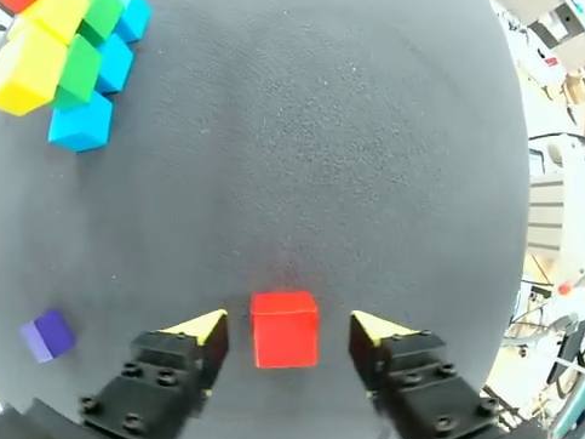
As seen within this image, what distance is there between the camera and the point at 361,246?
14.0cm

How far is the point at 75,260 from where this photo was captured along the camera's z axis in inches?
4.87

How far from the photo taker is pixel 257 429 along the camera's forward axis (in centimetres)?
13.8

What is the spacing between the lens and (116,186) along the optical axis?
0.126 m

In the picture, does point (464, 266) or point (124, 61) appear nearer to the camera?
point (124, 61)

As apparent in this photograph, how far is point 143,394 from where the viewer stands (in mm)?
49

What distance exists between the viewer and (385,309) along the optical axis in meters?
0.143

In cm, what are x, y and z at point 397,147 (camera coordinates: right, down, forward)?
(6.4, -4.4, 14.1)

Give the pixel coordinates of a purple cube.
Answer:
(49, 335)

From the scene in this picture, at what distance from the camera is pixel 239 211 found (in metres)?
0.134

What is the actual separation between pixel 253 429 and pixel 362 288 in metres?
0.132

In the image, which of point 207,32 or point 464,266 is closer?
point 207,32

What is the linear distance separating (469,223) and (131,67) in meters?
0.256

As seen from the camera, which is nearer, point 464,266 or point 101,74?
point 101,74

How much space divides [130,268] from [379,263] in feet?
0.487

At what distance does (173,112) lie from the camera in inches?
5.05

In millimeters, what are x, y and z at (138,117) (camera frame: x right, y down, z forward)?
(-94, -63, 126)

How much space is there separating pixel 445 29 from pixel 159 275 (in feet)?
0.942
